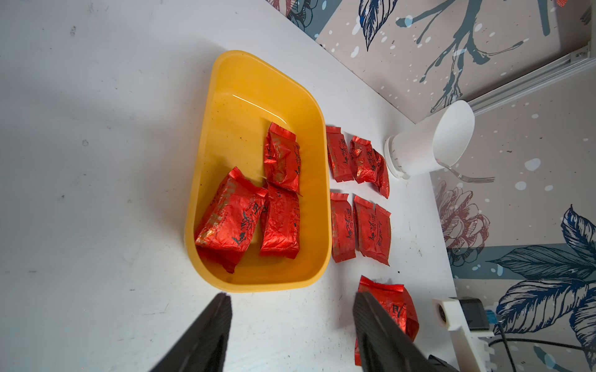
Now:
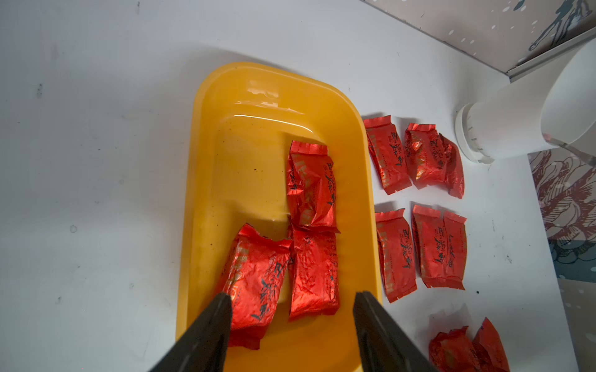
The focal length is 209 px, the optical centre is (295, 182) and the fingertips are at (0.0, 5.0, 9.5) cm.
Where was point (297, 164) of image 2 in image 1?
[274, 140]
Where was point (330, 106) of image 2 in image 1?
[302, 103]
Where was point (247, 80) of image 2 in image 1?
[246, 67]
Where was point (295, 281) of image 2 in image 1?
[267, 222]
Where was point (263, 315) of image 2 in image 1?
[241, 242]
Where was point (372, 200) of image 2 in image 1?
[327, 176]
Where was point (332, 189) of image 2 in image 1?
[298, 162]
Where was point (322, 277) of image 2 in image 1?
[288, 223]
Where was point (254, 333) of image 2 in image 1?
[231, 258]
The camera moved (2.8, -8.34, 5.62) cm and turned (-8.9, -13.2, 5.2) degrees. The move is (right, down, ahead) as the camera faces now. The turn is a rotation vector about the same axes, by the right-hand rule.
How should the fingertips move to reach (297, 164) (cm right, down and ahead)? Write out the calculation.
In image 1: (274, 140)
Lens distortion: small
Corrected for the turn = (274, 140) rotated by (8.9, 13.2, -5.2) degrees = (317, 105)
Disparity in y = 105 − 164 = -59 px
Pixels from centre = 105 − 182 = -77 px
Depth = (focal length × move down − pixels from centre × move ahead) / disparity = (209 × (-8.34) − (-77) × 5.62) / (-59) = (-1743.06 − (-432.74)) / (-59) = -1310.32 / (-59) = 22.2 cm
Right of the camera ≈ 0.3 cm
Down from the camera ≈ -1.7 cm
Offset = (right, down, depth) − fingertips = (0.3, -1.7, 22.2) − (0.0, 5.0, 9.5) = (0.3, -6.7, 12.7) cm
Between the fingers? no
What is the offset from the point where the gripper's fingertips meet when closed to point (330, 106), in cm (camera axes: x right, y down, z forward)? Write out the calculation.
In image 1: (302, 103)
Lens distortion: small, but non-square pixels can throw off triangulation
Estimated depth ≈ 22.5 cm
Right of the camera ≈ 3.8 cm
Down from the camera ≈ -7.7 cm
Offset = (right, down, depth) − fingertips = (3.8, -7.7, 22.5) − (0.0, 5.0, 9.5) = (3.8, -12.7, 13.0) cm
Between the fingers? no
